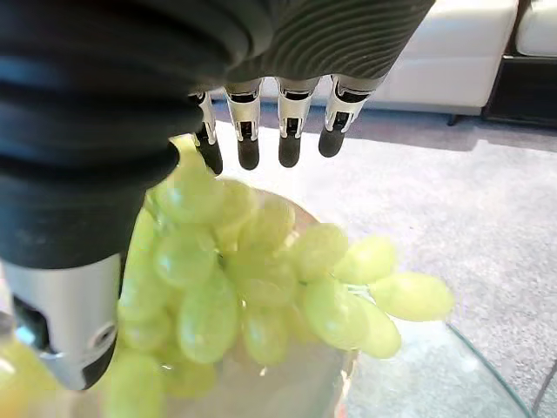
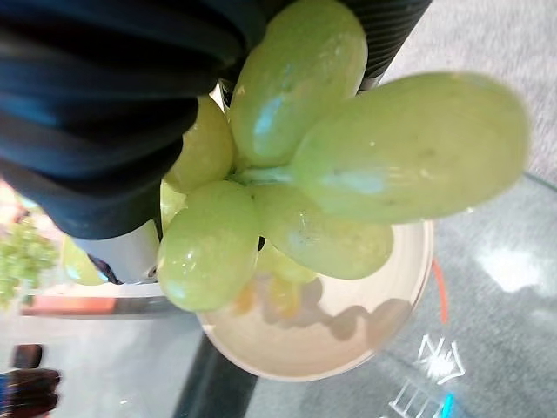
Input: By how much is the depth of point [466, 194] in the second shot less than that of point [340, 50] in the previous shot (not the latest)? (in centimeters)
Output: 2.2 cm
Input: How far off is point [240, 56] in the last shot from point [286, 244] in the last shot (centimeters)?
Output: 5.4 cm
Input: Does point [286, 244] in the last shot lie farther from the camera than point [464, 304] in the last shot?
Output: no
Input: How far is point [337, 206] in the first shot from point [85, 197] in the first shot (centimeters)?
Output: 80.7 cm
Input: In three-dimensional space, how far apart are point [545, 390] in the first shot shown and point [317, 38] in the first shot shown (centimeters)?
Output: 70.1 cm
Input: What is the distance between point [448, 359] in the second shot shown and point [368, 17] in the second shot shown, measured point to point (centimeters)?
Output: 57.3 cm
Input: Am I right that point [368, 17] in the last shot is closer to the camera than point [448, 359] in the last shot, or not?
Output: yes
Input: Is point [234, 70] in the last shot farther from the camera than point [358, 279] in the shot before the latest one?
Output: no
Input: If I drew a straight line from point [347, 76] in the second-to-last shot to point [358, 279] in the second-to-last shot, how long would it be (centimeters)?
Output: 10.8 cm
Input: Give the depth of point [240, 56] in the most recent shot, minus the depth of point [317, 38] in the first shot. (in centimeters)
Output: -2.0 cm
